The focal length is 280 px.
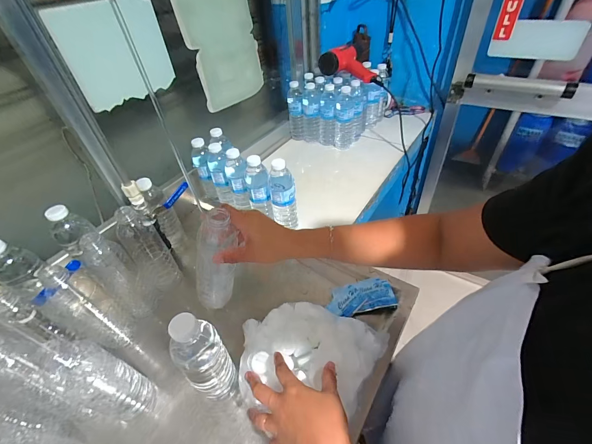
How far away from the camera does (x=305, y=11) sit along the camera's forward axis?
3.260ft

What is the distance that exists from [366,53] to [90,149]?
1044 mm

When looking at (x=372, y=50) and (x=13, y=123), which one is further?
(x=372, y=50)

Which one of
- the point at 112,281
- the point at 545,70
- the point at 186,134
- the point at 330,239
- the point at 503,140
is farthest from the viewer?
the point at 503,140

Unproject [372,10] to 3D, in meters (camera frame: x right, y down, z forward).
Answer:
(0.282, -0.780, 1.050)

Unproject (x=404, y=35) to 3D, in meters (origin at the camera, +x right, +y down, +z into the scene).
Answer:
(0.403, -0.693, 1.057)

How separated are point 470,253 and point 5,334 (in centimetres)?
64.3

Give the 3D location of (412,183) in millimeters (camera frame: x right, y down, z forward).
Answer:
(578, -191, 1410)

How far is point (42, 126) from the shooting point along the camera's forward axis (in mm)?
684

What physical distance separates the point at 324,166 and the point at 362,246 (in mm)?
712

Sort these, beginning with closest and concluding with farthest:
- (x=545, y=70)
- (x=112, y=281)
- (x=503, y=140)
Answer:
(x=112, y=281) < (x=545, y=70) < (x=503, y=140)

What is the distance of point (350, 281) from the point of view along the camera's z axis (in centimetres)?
59.1

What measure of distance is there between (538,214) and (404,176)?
0.988 m

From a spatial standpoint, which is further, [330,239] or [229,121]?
[229,121]

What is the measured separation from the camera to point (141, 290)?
555mm

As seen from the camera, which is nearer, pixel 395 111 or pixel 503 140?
pixel 395 111

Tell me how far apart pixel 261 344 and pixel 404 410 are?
0.216 meters

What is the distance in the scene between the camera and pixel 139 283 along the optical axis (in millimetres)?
553

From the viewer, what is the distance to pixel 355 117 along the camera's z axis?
95.4cm

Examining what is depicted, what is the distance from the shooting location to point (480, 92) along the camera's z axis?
97.5 cm

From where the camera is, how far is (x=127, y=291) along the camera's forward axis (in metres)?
0.541

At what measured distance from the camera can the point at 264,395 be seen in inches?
13.90

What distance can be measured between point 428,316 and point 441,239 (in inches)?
8.89
